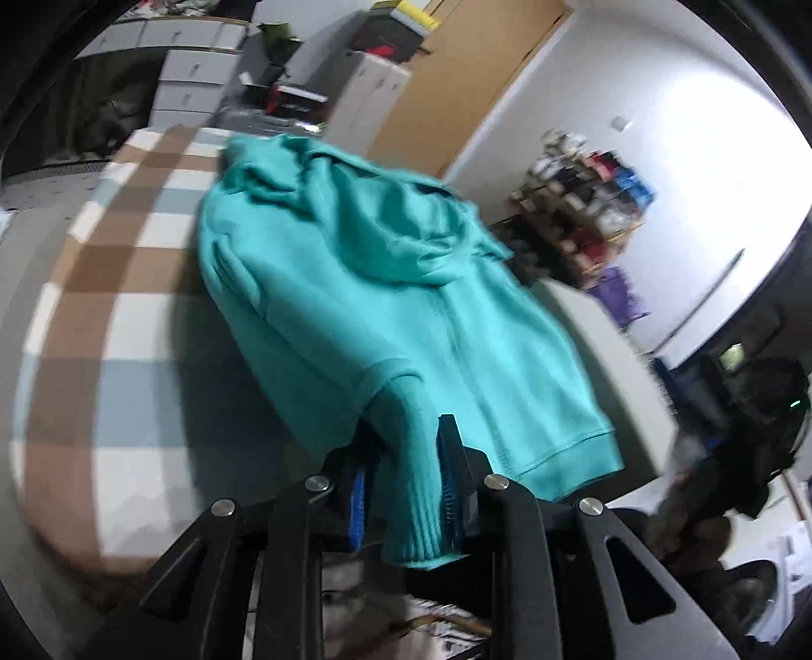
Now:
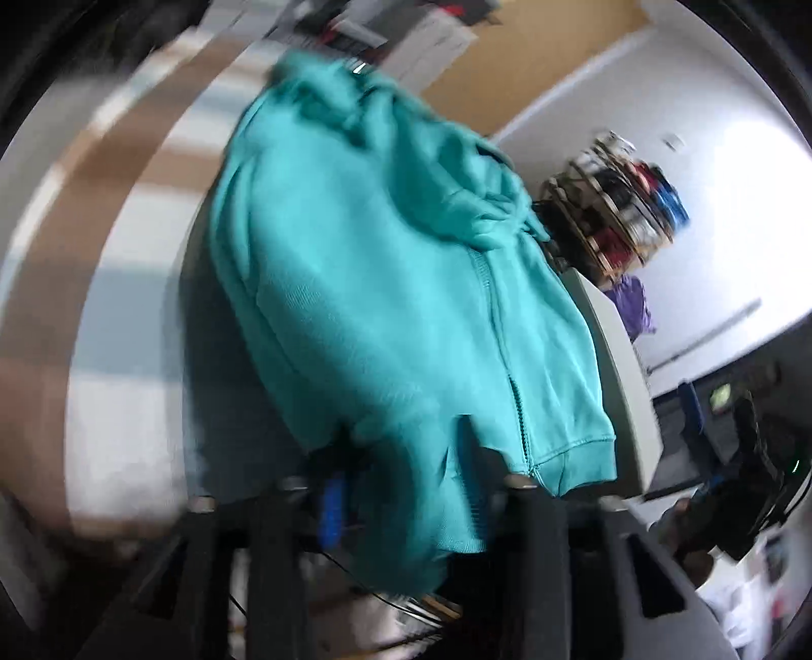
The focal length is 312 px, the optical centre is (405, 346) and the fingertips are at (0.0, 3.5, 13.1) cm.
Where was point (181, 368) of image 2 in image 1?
[184, 438]
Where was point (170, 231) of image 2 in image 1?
[158, 318]
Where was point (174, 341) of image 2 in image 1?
[175, 415]
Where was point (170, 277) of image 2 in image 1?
[167, 360]
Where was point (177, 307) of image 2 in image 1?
[174, 385]
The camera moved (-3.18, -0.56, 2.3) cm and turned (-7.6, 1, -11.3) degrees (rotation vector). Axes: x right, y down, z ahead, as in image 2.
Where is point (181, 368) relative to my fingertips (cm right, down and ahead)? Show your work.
In image 1: (184, 438)
Lens distortion: too large to triangulate
Depth by eye ≈ 15.0 cm
Right of the camera ≈ -13.3 cm
Down from the camera ≈ 1.3 cm
Offset = (right, down, depth) − fingertips = (-13.3, 1.3, 15.0) − (0.0, 3.5, 13.1) = (-13.3, -2.2, 1.9) cm
Between the fingers? no
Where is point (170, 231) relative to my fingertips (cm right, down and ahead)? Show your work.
In image 1: (158, 318)
Lens distortion: too large to triangulate
Depth by eye ≈ 16.9 cm
Right of the camera ≈ -17.3 cm
Down from the camera ≈ -8.5 cm
Offset = (right, down, depth) − fingertips = (-17.3, -8.5, 16.9) − (0.0, 3.5, 13.1) = (-17.3, -12.0, 3.8) cm
Between the fingers? no
